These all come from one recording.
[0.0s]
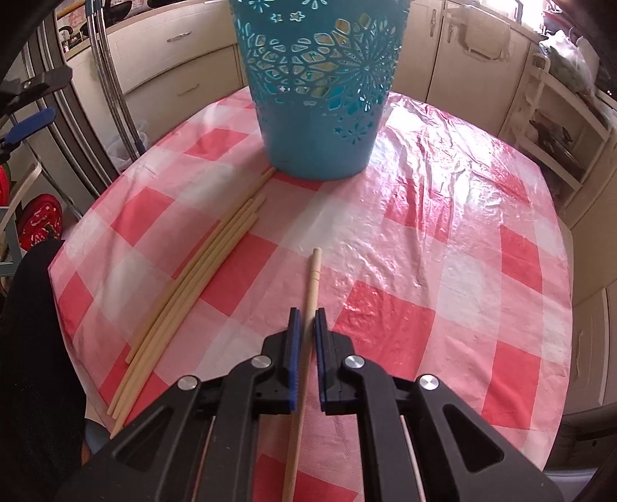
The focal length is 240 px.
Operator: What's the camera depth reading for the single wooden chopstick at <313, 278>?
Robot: 14.1 cm.
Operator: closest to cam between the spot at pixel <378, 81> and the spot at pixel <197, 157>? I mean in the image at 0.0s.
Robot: The spot at pixel <378, 81>.
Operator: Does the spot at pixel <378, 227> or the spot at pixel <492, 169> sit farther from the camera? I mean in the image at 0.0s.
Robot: The spot at pixel <492, 169>.
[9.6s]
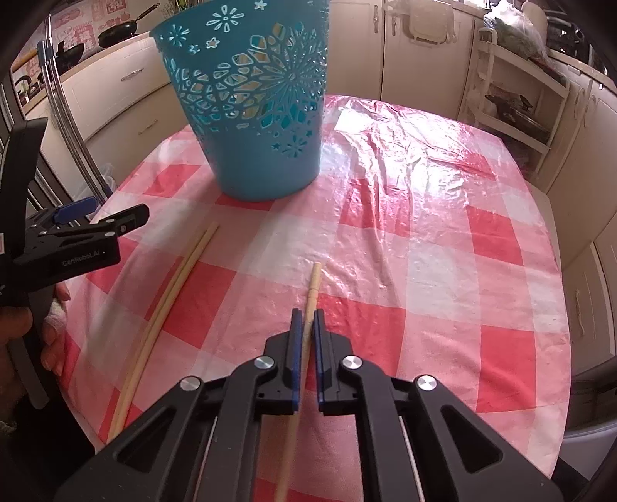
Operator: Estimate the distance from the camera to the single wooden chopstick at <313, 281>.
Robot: 14.4 cm.
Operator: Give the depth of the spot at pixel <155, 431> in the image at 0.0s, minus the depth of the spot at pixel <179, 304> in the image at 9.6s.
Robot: -9.5 cm.
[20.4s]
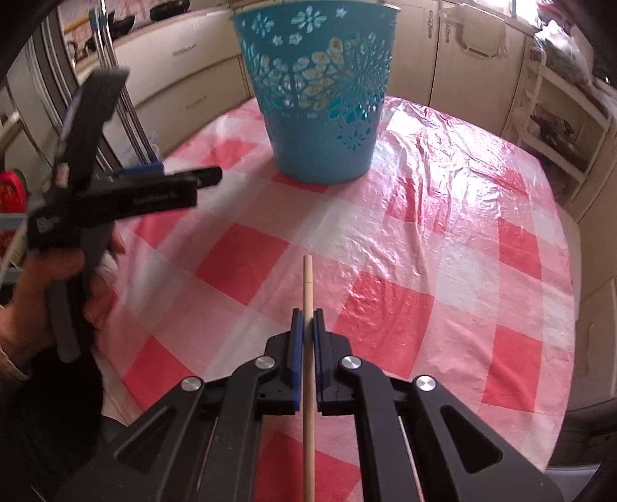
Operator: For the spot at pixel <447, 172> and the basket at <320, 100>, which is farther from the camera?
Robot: The spot at pixel <447, 172>.
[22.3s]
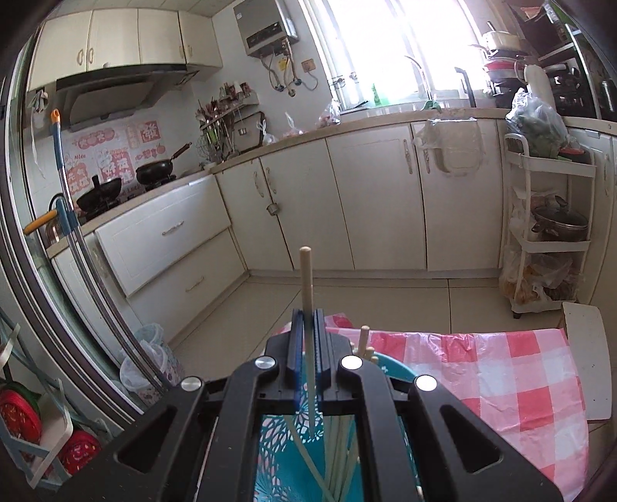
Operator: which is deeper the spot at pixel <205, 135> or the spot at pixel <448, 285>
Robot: The spot at pixel <205, 135>.
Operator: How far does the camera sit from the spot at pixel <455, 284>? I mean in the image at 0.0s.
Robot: 13.6 cm.
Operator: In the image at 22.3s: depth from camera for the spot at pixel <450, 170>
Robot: 67.6 cm.
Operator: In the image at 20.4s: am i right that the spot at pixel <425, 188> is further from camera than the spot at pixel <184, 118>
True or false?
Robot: False.
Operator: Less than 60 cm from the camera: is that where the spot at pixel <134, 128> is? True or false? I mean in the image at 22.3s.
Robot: False.
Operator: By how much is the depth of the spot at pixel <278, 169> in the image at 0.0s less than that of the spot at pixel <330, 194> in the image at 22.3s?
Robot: 85.8 cm.
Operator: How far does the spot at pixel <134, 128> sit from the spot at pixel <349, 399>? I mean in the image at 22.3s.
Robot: 196.8 cm.
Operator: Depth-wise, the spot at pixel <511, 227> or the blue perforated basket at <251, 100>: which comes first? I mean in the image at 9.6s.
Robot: The blue perforated basket at <251, 100>.
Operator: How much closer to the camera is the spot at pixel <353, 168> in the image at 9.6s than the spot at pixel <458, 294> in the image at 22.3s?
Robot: 69.9 cm.
